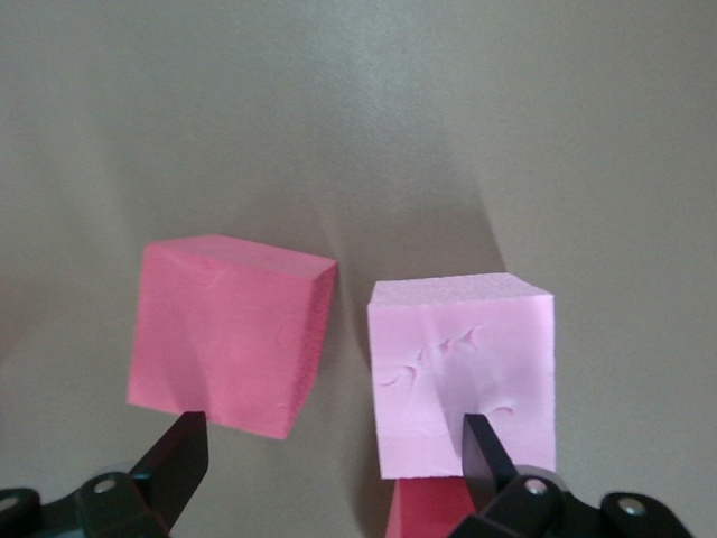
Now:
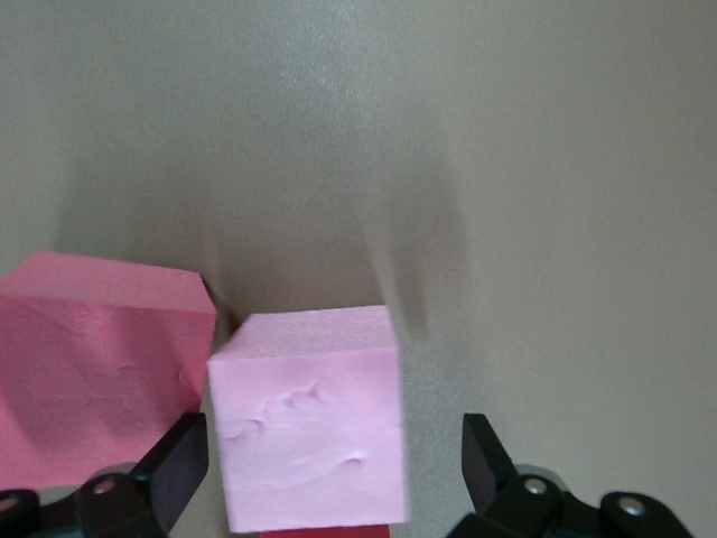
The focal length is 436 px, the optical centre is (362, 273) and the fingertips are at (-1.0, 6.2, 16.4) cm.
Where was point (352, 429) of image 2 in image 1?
[504, 377]
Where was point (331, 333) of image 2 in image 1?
[471, 290]
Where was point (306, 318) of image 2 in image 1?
[434, 282]
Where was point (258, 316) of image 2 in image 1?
[383, 282]
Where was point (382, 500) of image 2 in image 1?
[533, 450]
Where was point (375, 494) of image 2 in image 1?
[526, 444]
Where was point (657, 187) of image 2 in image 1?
out of view
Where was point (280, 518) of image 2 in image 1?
[429, 465]
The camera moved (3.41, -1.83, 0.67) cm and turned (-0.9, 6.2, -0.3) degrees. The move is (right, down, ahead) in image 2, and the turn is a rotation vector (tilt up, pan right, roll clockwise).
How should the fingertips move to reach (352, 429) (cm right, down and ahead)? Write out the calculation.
In image 1: (504, 377)
Lens distortion: small
Without the rotation = (504, 377) rotated by (0.9, -6.2, 0.3) degrees = (452, 368)
Disparity in x = 452 - 352 = 100 px
Pixels from centre = 452 - 362 = 90 px
Depth = (focal length · move right - pixels from centre · move ahead) / disparity = (436 · 3.41 - 90 · 0.67) / 100 = (1486.76 - 60.3) / 100 = 1426.46 / 100 = 14.3 cm
Right of the camera = (x - centre x) · depth / focal length = (352 - 362) · 14.3 / 436 = -0.3 cm
Down from the camera = (y - centre y) · depth / focal length = (429 - 273) · 14.3 / 436 = 5.1 cm
Offset = (right, down, depth) - fingertips = (-0.3, 5.1, 14.3) - (-1.0, 6.2, 16.4) = (0.7, -1.1, -2.1) cm
If I closed now, would that point be between the fingertips? maybe
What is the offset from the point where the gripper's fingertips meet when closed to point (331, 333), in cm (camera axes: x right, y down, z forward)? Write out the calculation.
In image 1: (471, 290)
Lens distortion: small
Without the rotation = (471, 290) rotated by (0.9, -6.2, 0.3) degrees = (422, 283)
Disparity in x = 422 - 331 = 91 px
Pixels from centre = 422 - 362 = 60 px
Depth = (focal length · move right - pixels from centre · move ahead) / disparity = (436 · 3.41 - 60 · 0.67) / 91 = (1486.76 - 40.2) / 91 = 1446.56 / 91 = 15.9 cm
Right of the camera = (x - centre x) · depth / focal length = (331 - 362) · 15.9 / 436 = -1.1 cm
Down from the camera = (y - centre y) · depth / focal length = (333 - 273) · 15.9 / 436 = 2.2 cm
Offset = (right, down, depth) - fingertips = (-1.1, 2.2, 15.9) - (-1.0, 6.2, 16.4) = (-0.1, -4.0, -0.5) cm
If I closed now, would that point be between the fingertips? no
